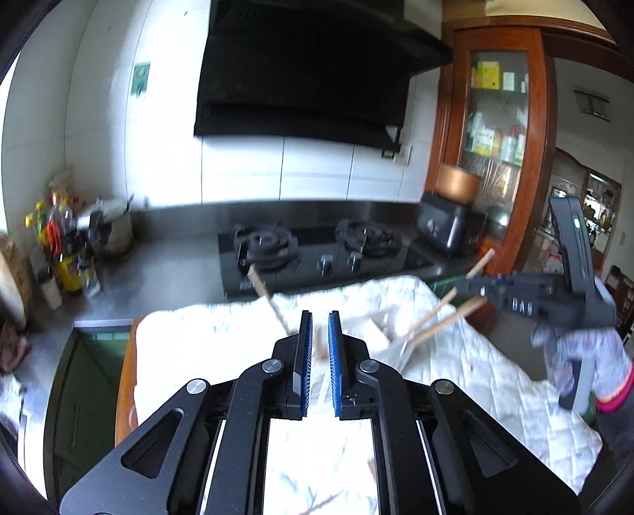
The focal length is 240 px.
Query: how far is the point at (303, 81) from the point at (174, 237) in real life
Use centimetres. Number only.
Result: 77.4
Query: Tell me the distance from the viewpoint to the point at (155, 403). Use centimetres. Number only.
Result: 26.3
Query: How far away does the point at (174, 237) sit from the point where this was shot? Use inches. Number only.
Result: 33.0
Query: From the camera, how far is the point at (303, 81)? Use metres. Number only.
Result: 0.727
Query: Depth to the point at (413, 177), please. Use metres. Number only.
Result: 1.248
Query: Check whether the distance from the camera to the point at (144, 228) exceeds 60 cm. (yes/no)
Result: Yes
